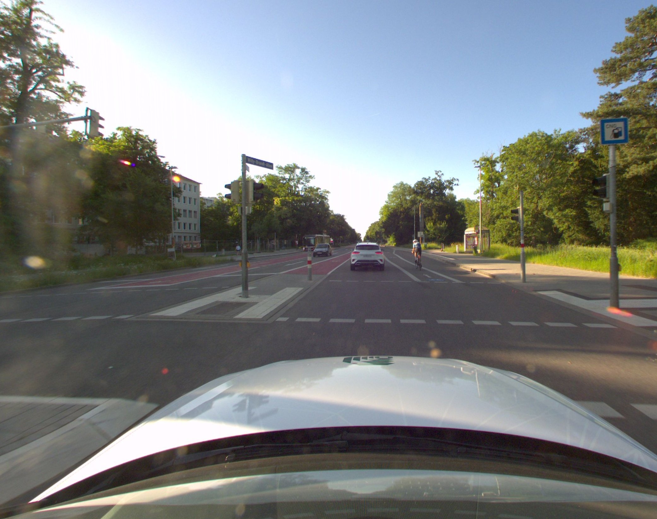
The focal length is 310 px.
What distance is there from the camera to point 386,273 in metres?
14.4

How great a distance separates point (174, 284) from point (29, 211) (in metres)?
15.7

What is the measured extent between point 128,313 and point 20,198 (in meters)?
20.5

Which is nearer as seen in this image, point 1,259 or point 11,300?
point 11,300

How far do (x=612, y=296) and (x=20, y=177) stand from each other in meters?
30.2

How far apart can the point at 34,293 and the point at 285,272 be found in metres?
9.67

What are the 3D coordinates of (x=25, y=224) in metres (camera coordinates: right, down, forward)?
(-18.62, -2.24, 21.30)

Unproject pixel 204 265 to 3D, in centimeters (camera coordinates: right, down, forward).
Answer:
(-980, 43, 2625)

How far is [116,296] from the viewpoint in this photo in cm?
1070

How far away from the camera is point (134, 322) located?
6.46 meters

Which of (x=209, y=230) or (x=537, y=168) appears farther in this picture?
(x=209, y=230)

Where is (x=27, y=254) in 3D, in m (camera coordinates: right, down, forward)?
(-18.21, -0.38, 21.12)

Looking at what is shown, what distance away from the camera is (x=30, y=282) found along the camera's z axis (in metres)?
15.0

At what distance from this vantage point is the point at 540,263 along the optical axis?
1726cm

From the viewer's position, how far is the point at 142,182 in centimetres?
2902

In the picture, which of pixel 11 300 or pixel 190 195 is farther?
pixel 190 195

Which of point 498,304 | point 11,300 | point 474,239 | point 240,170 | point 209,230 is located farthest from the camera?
point 209,230

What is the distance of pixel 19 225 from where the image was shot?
68.7 feet

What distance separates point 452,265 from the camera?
18958 millimetres

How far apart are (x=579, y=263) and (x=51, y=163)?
33640 mm

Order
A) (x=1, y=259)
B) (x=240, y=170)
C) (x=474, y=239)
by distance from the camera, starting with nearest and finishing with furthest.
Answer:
(x=240, y=170), (x=1, y=259), (x=474, y=239)

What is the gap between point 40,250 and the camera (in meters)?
21.2

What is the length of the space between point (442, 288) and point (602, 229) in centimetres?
4709
